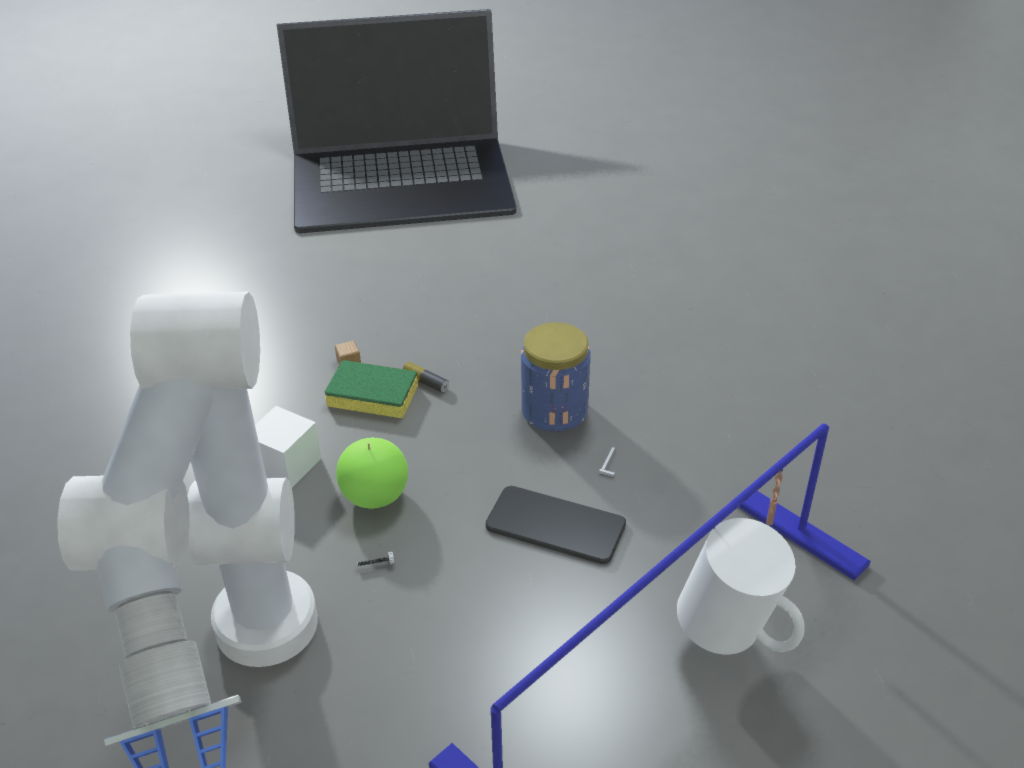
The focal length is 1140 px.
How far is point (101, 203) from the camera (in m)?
1.849
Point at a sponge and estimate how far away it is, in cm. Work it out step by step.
Pixel: (371, 389)
Edge pixels: (330, 382), (412, 395)
Size in pixels = √((412 - 330)² + (395 - 382)²) = 83 px
True size ≈ 10.9 cm
Distance from the camera = focal length · true size / size in pixels = 1140 · 10.9 / 83 = 149.7 cm
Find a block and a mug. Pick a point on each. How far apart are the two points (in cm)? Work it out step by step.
Block: at (287, 444), depth ≈ 132.7 cm
Mug: at (739, 589), depth ≈ 104.7 cm
Gap in the image plane ≈ 48.5 cm
Depth gap = 132.7 - 104.7 = 28.0 cm
Total distance = √(gap in the image plane² + depth gap²) = √(48.5² + 28.0²) = 56.0 cm
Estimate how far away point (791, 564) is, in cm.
107.4
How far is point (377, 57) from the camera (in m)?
1.886
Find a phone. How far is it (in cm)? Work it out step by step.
Pixel: (556, 524)
Edge pixels: (494, 506), (618, 541)
Size in pixels = √((618 - 494)² + (541 - 506)²) = 129 px
True size ≈ 14.9 cm
Distance from the camera = focal length · true size / size in pixels = 1140 · 14.9 / 129 = 131.7 cm
